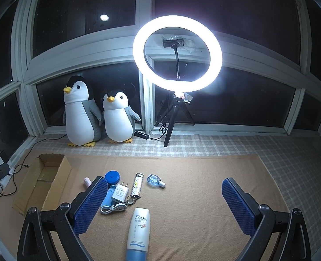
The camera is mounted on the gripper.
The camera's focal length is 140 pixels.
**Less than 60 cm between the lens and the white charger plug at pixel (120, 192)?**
yes

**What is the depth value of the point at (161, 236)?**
I'd say 24.5 cm.

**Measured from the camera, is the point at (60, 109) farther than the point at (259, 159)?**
yes

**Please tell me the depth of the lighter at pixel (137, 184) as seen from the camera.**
The lighter at pixel (137, 184) sits about 36.7 cm away.

